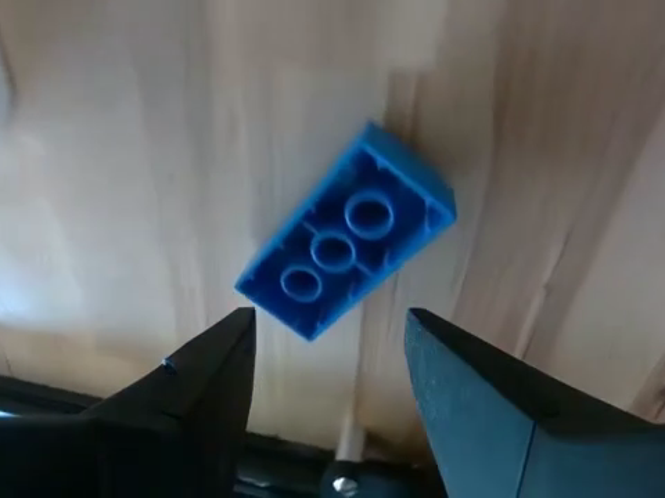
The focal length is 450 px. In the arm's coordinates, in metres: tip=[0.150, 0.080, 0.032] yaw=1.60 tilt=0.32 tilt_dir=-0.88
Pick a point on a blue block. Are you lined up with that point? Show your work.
Blue block: at (378, 208)
Where the gripper would land: (355, 269)
Error right in the image ≈ 0.006 m
Error up in the image ≈ 0.020 m
Image right, in the arm's axes = (cos(yaw), sin(yaw)) = (cos(1.60), sin(1.60)) = (-0.029, 1.000)
Image up, in the arm's axes = (-sin(yaw), cos(yaw)) = (-1.000, -0.029)
Move = error right * image right + error up * image up = 0.006 * (-0.029, 1.000) + 0.020 * (-1.000, -0.029) = (-0.020, 0.005) m
New position = tip + move = (0.150, 0.080) + (-0.020, 0.005) = (0.130, 0.085) m
Distance to move = sqrt((-0.020)^2 + 0.005^2) = 0.021 m
Lined up (within 0.02 m)? 0.021 >= 0.02, so no
